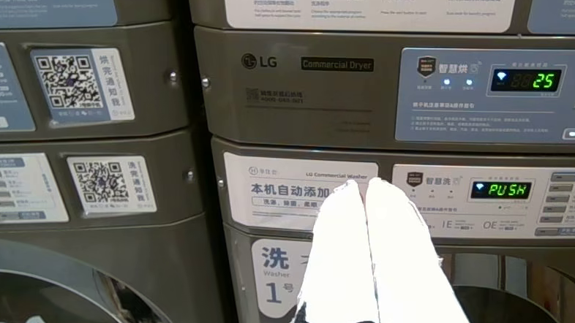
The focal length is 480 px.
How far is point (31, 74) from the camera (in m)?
0.541
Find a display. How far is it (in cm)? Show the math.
Position in the image: (529, 80)
Edges: (492, 80), (559, 81)
Size in the image = √((559 - 492)² + (81 - 80)²) = 67 px
Real size ≈ 7.0 cm
Distance = focal length · real size / size in the image = 480 · 7.0 / 67 = 50.1 cm
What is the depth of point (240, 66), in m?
0.521
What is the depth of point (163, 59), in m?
0.557
